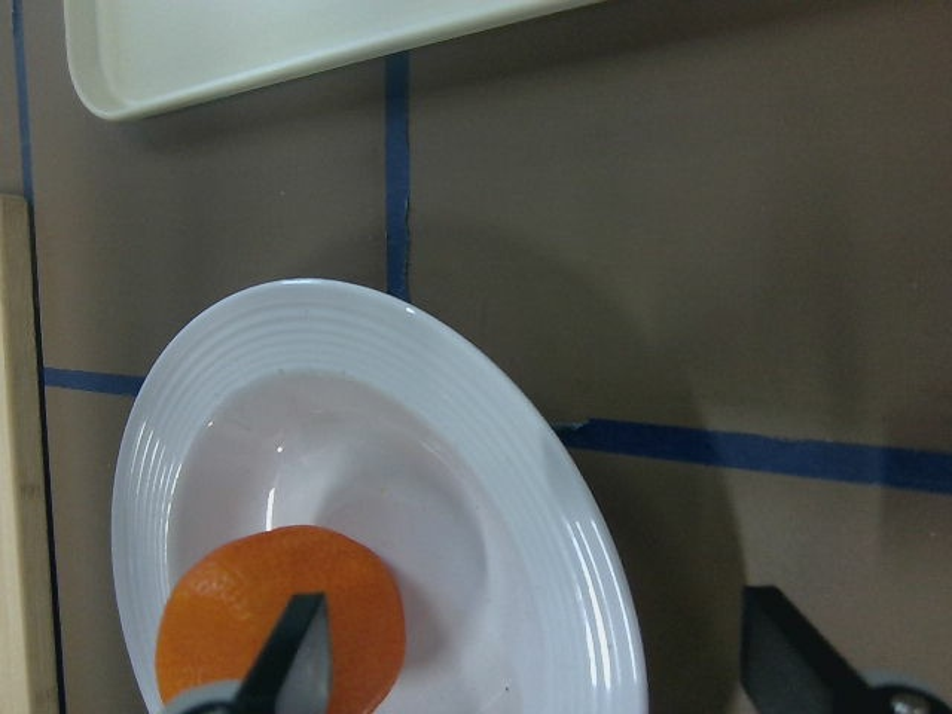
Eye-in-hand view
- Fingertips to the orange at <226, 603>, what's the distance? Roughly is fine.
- 9 centimetres in a straight line.
